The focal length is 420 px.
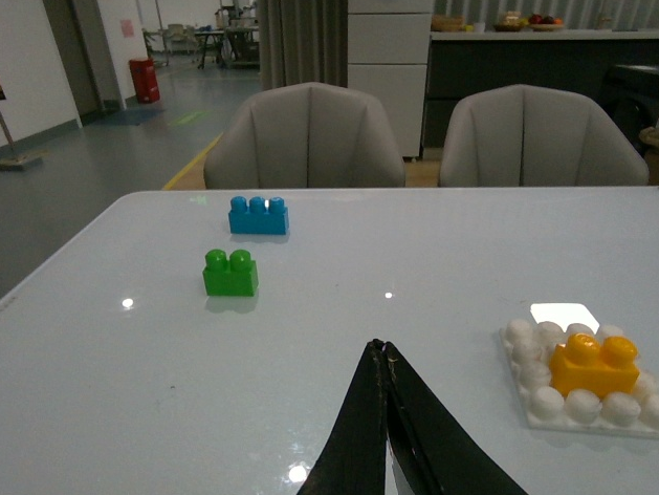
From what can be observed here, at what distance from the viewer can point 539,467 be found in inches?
13.14

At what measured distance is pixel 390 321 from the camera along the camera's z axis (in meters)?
0.506

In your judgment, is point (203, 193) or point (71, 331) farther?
point (203, 193)

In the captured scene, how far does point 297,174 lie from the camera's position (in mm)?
1038

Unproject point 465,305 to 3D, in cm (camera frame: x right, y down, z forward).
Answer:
(17.4, 7.4, 53.2)

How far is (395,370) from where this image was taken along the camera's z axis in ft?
0.281

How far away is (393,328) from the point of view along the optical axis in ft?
1.621

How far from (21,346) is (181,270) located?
0.693 ft

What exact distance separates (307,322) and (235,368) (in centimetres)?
10.5

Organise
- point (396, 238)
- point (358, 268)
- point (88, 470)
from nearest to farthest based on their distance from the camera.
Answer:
point (88, 470) → point (358, 268) → point (396, 238)

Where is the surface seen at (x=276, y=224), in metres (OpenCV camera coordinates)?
(-0.089, -0.037, 0.697)

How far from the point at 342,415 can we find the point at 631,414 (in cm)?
39.2

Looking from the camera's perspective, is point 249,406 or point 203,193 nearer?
point 249,406

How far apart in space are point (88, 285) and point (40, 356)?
140 mm

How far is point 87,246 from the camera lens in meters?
0.690

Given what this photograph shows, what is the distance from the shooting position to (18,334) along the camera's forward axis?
49.6 centimetres

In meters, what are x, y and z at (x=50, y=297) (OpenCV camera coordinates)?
(-0.378, 0.068, 0.563)

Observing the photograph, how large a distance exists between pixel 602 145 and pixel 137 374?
1047mm

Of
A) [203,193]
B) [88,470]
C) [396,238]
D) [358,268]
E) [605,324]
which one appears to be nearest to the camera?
[88,470]

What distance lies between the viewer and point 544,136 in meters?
0.974

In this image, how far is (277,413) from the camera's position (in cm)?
38.7

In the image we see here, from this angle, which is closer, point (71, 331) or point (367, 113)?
point (71, 331)

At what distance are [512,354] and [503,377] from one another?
2.8 cm
